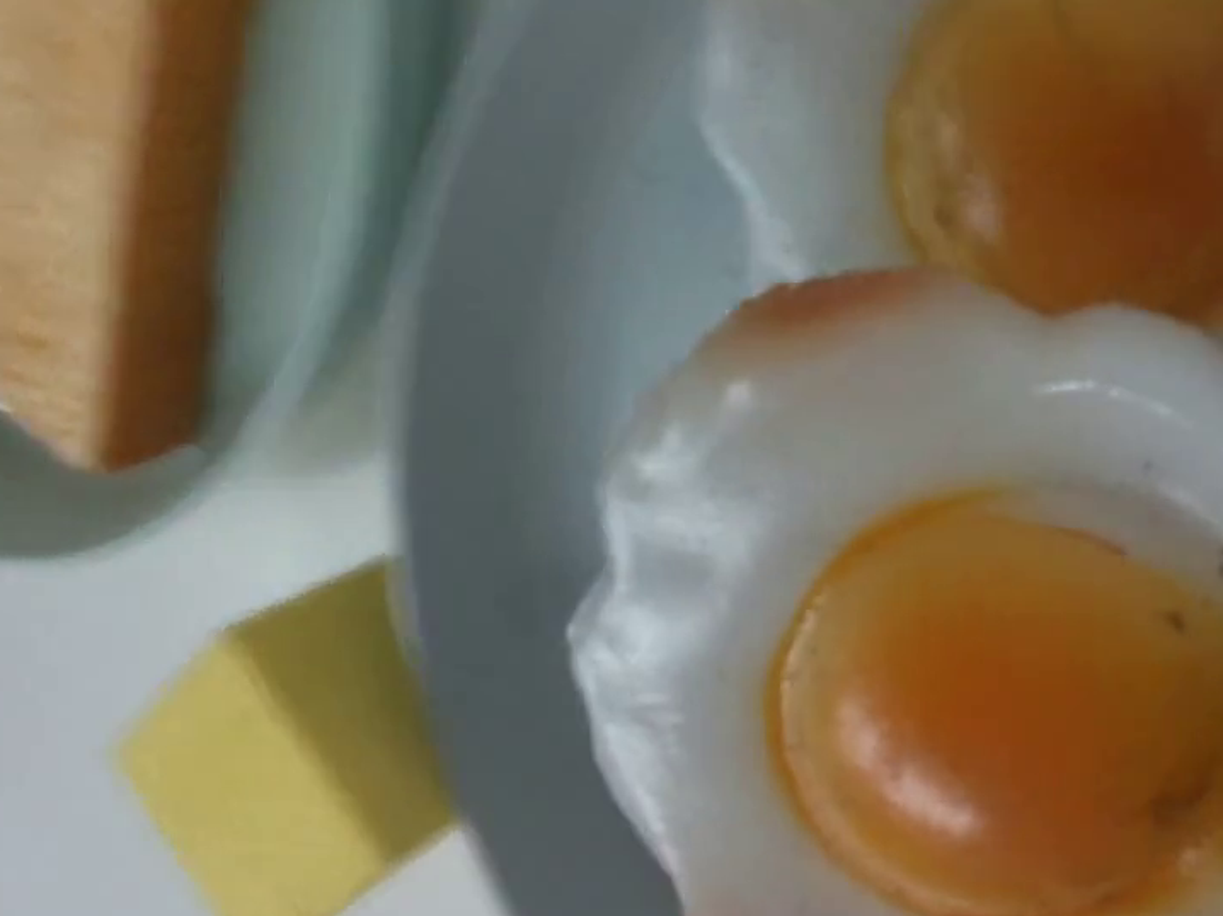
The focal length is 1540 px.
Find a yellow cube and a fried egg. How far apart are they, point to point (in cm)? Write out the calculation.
Yellow cube: pixel (273, 758), depth ≈ 18.6 cm
Fried egg: pixel (1075, 85), depth ≈ 14.0 cm
Difference in the image plane ≈ 11.3 cm
Depth difference = 18.6 − 14.0 = 4.6 cm
Straight-line distance = √(difference in the image plane² + depth difference²) = √(11.3² + 4.6²) = 12.2 cm
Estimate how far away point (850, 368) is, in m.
0.12
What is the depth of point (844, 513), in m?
0.12
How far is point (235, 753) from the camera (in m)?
0.19
